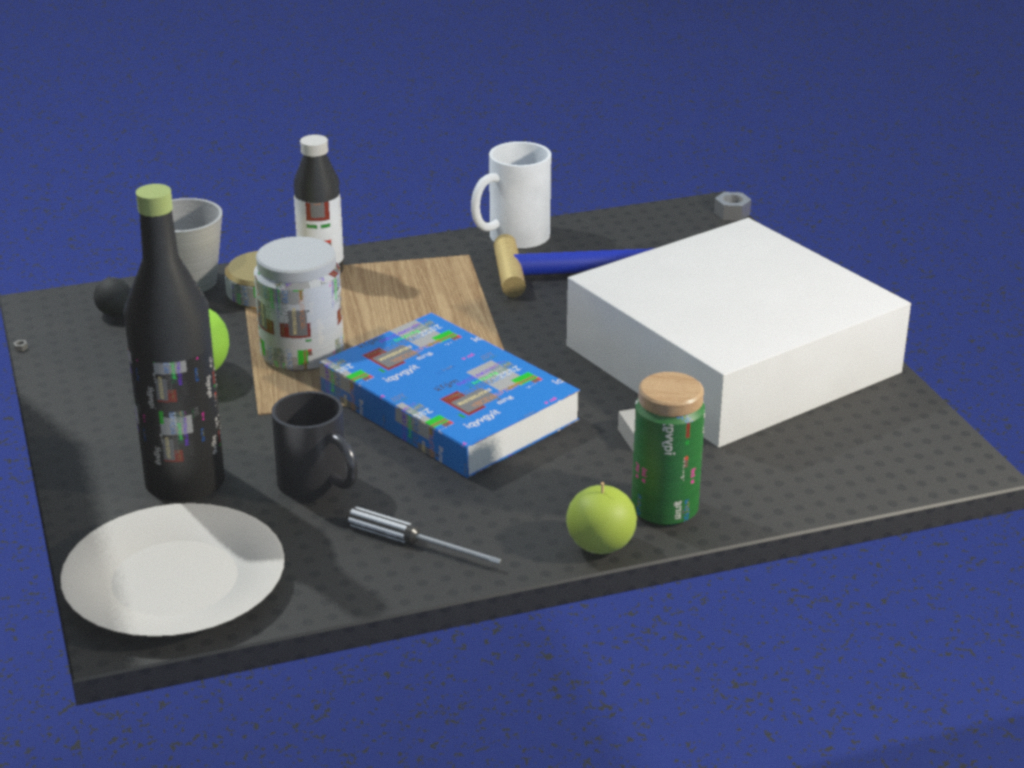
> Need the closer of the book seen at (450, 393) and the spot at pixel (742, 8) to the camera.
The book seen at (450, 393).
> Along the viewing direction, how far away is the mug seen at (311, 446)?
1.65 meters.
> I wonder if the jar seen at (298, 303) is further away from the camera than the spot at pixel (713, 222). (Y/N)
N.
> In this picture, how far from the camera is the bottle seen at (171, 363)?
1.60 meters.
